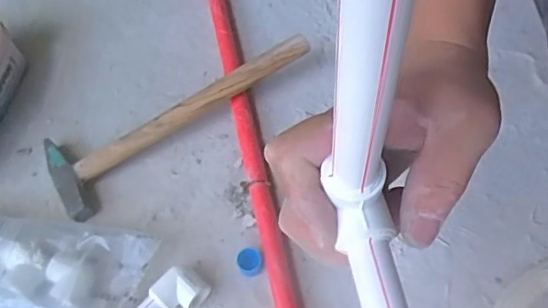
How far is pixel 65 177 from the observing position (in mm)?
554

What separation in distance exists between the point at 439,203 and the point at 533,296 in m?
0.247

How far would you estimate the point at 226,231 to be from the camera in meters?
0.535

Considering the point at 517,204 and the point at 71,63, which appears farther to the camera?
the point at 71,63

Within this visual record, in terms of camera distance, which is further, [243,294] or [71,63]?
[71,63]

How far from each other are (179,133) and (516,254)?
0.364m

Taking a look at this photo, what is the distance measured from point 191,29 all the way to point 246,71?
5.53 inches

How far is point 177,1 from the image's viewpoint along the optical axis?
71.5 centimetres

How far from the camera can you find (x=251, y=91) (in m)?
0.602

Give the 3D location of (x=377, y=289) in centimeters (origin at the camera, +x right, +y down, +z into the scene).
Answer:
(4.6, 6.1, 23.8)

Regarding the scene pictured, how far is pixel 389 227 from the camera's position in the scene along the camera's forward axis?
9.79 inches

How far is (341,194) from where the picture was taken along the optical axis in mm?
240

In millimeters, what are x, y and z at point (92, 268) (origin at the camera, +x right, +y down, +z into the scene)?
(-170, 107, 498)

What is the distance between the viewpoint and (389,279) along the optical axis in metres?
0.239

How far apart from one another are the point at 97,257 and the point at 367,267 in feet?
1.116

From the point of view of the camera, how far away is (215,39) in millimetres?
657

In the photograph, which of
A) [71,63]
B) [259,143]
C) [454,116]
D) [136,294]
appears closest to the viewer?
[454,116]

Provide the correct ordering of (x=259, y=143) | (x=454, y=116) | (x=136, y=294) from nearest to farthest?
(x=454, y=116) → (x=136, y=294) → (x=259, y=143)

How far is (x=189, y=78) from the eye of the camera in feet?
2.085

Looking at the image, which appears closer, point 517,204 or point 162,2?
point 517,204

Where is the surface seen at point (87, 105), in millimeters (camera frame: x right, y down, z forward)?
(-218, -57, 623)

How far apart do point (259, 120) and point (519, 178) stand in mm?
280

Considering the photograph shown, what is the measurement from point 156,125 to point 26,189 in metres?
0.158
